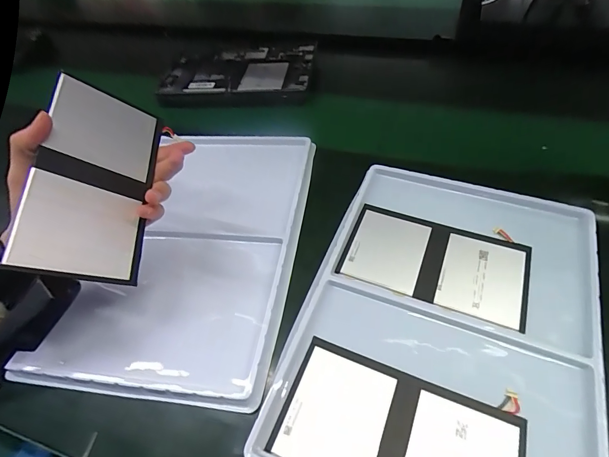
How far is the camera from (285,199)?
1.371 feet

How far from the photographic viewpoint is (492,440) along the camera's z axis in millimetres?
261

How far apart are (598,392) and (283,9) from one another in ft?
3.153

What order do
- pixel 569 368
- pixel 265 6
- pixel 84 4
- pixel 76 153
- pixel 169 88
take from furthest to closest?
pixel 84 4, pixel 265 6, pixel 169 88, pixel 76 153, pixel 569 368

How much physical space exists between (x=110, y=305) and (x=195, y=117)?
350mm

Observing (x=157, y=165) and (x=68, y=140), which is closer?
(x=68, y=140)

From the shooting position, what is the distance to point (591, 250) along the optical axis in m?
0.321

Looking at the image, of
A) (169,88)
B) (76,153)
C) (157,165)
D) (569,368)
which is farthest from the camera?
(169,88)

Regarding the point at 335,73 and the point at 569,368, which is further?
the point at 335,73

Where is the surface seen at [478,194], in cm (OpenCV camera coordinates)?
(19.5, -3.8, 38.6)

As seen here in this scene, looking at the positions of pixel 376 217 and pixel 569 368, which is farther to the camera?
pixel 376 217

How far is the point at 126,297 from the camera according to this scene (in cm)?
38.0

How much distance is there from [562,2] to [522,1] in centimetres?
8.9

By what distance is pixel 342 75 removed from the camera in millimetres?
637

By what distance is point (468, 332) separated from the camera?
0.307m

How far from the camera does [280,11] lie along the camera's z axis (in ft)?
2.927

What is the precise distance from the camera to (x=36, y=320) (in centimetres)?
30.7

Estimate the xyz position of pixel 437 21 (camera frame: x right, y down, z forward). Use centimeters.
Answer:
(30.5, -47.4, 77.0)

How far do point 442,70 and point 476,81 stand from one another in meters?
0.062

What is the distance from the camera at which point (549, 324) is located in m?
0.297

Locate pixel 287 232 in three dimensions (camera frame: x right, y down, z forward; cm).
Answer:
(-1.7, 0.3, 38.4)

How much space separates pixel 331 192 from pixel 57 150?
1.194 ft

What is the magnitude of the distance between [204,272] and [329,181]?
0.263 m
